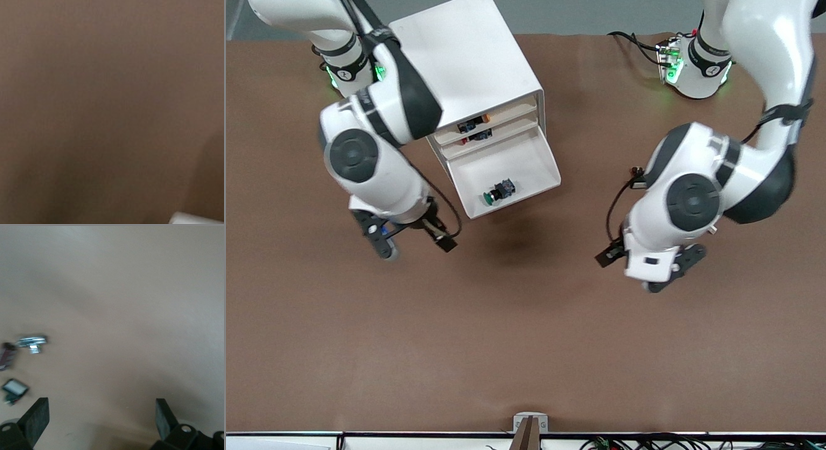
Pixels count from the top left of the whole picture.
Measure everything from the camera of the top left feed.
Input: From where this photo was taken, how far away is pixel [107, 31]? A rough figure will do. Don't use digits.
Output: Fifteen inches.
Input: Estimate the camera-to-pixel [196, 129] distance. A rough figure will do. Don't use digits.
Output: Sixteen inches.
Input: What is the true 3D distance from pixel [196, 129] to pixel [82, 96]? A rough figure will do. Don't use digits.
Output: Four inches.
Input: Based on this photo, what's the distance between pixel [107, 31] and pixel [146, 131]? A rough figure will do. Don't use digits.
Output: Four inches.
